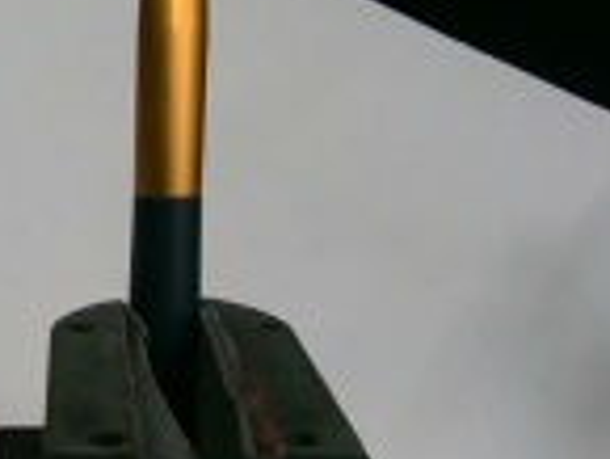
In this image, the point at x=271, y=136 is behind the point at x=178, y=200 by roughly 13.2 inches.
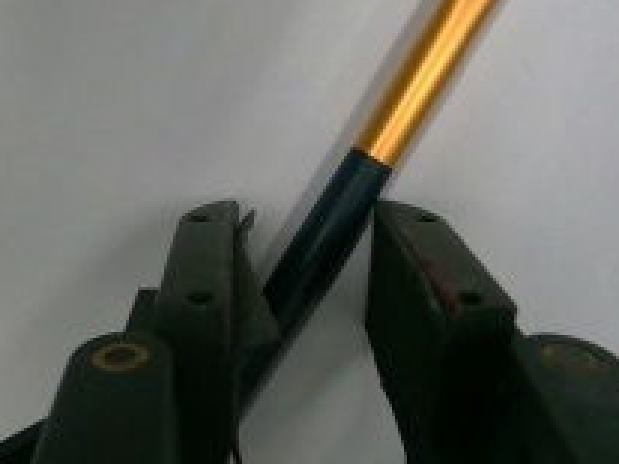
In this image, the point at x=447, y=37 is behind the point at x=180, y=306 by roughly 1.2 inches.
